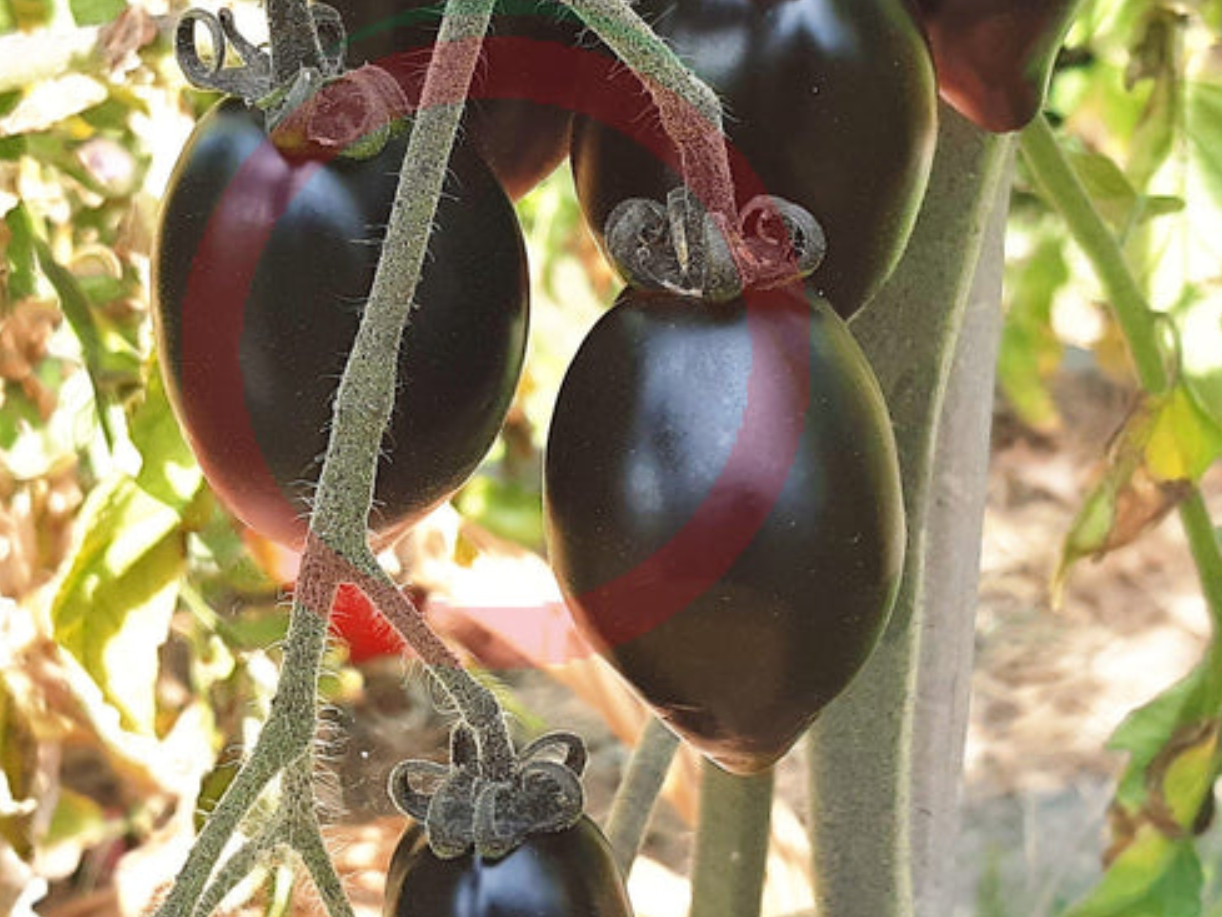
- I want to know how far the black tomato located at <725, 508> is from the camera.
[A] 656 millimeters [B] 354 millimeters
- B
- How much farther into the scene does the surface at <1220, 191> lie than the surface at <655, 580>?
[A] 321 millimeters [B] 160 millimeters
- A
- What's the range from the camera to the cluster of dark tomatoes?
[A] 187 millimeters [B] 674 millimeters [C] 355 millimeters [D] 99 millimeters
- C
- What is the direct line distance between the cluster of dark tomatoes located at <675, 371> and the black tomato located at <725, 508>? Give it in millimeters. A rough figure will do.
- 14 millimeters.
